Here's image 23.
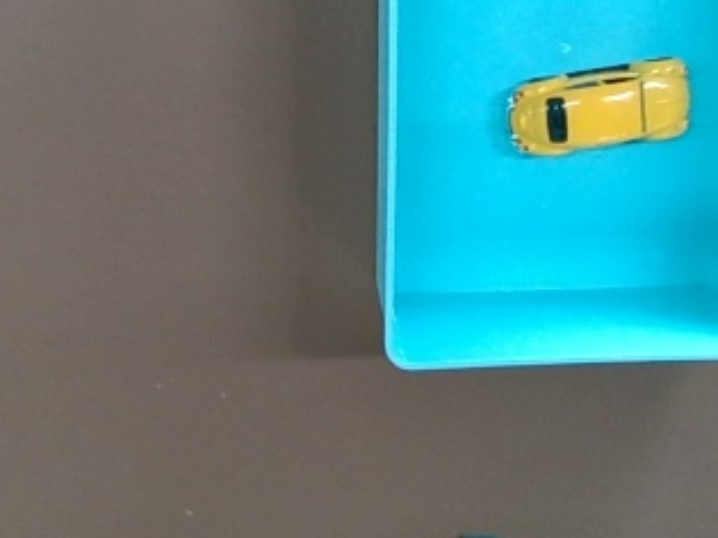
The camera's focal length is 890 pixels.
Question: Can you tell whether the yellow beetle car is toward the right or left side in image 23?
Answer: Right

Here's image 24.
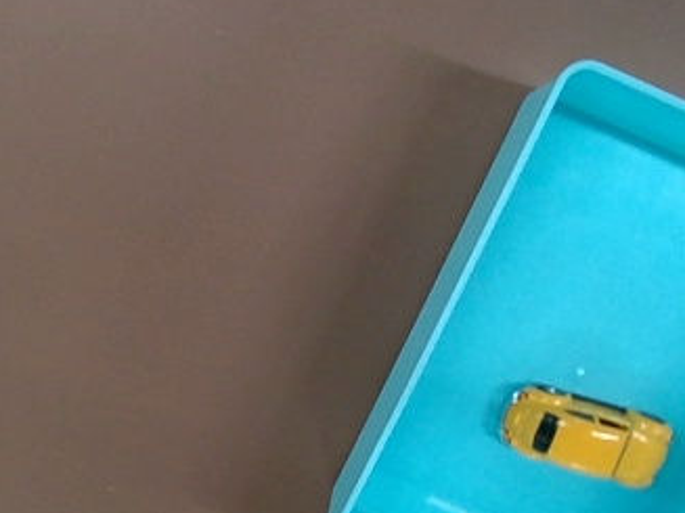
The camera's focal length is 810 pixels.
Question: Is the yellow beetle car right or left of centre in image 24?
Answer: Right

